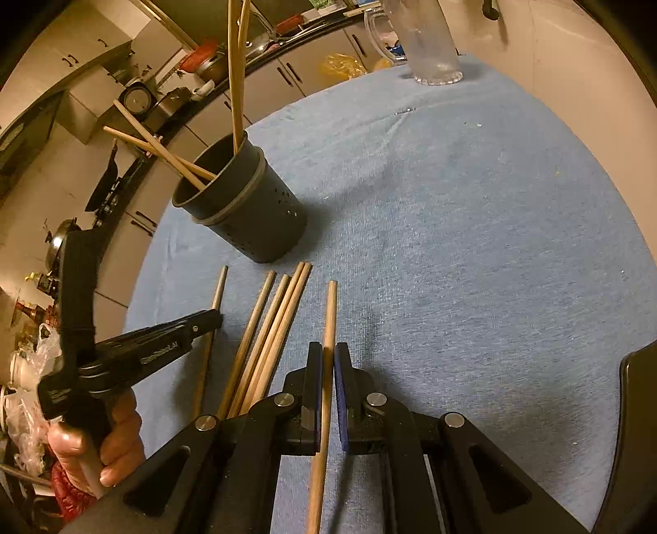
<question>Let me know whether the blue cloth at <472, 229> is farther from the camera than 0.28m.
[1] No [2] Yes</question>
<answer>1</answer>
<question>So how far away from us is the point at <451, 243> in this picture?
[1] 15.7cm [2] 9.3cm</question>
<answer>1</answer>
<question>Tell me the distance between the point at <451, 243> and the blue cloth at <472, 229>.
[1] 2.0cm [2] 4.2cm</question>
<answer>1</answer>
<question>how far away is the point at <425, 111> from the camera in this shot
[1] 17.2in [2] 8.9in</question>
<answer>2</answer>
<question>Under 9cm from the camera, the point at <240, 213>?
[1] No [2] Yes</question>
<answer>1</answer>
